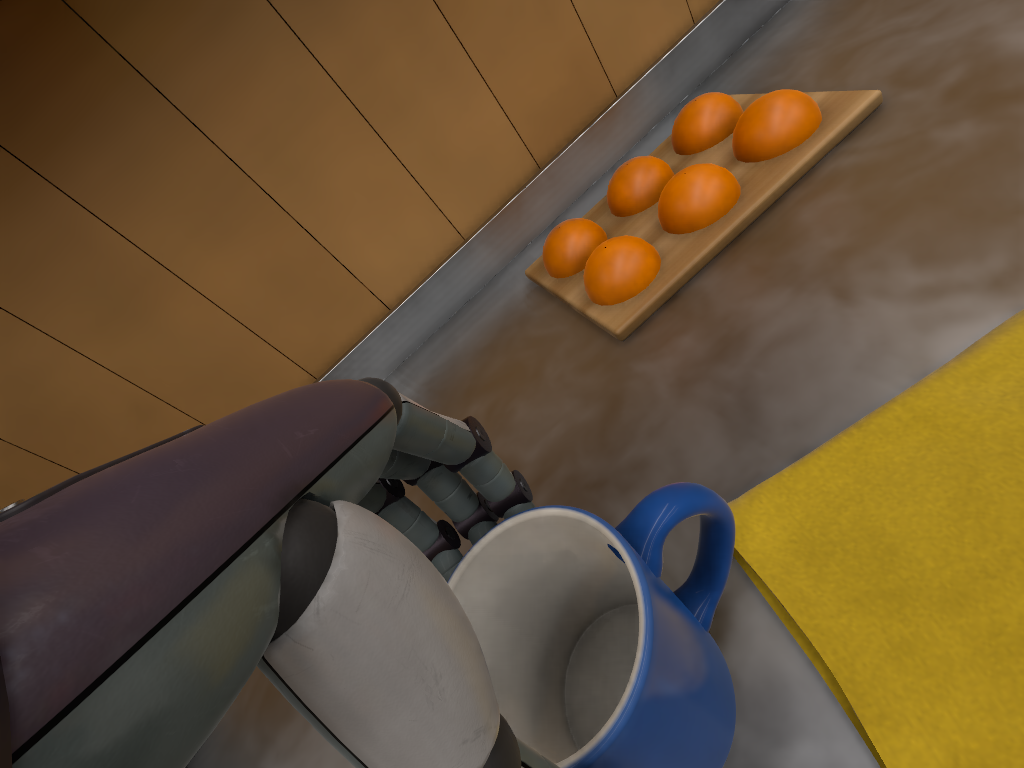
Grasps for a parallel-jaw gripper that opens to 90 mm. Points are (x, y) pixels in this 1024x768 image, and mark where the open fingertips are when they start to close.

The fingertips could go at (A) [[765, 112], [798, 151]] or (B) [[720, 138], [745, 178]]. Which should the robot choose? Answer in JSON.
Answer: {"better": "A", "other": "slips"}

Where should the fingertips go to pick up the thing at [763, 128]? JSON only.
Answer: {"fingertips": [[725, 146], [828, 118]]}

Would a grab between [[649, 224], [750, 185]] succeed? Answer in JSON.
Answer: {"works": true}

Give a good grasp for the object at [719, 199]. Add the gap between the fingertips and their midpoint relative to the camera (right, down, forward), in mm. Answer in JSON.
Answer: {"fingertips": [[651, 222], [747, 186]], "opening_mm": 86, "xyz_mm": [167, -162, 446]}

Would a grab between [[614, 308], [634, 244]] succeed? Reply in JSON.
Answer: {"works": true}

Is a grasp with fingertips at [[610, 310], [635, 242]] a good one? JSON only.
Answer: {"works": true}

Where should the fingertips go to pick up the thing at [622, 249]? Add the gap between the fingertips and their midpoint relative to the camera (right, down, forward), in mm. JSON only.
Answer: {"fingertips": [[578, 291], [662, 243]], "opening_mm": 86, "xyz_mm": [99, -107, 457]}

